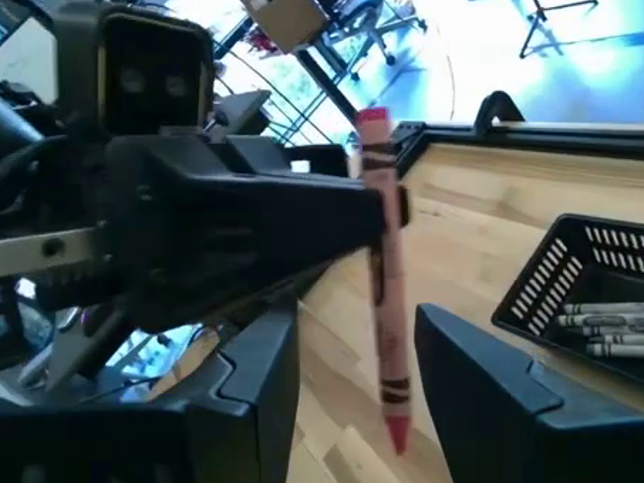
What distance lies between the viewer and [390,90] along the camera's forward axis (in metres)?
3.22

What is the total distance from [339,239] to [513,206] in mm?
430

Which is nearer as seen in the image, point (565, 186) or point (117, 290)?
point (117, 290)

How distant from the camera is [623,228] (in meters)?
0.33

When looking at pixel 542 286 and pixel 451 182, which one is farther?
pixel 451 182

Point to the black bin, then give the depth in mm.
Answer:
(637, 318), 325 mm

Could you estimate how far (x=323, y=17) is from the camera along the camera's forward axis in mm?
2183

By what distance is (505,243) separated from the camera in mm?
471

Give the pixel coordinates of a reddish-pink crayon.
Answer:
[381, 291]

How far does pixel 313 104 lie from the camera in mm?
3124

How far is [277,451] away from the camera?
3.11 inches

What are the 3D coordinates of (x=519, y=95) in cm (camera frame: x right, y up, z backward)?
(92.7, 68.3, -214.4)

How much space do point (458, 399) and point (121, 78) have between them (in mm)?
152

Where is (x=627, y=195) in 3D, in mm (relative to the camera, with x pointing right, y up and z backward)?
(275, 42, -409)

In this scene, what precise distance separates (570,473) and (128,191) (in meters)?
0.12

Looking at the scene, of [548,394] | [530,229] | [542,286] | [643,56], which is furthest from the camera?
[643,56]

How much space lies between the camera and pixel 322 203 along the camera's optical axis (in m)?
0.12

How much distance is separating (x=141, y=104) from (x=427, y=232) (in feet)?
1.45

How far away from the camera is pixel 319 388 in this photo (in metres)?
0.52
